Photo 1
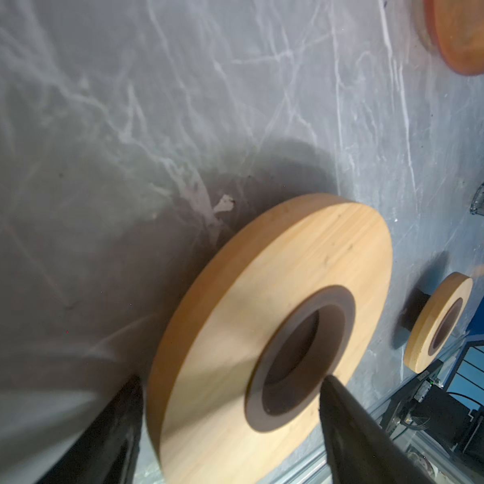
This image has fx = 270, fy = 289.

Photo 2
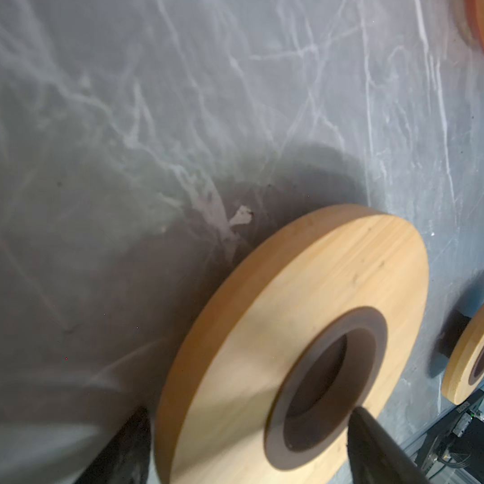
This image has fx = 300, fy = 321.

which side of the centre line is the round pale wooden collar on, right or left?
right

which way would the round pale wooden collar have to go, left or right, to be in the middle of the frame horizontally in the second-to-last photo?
left

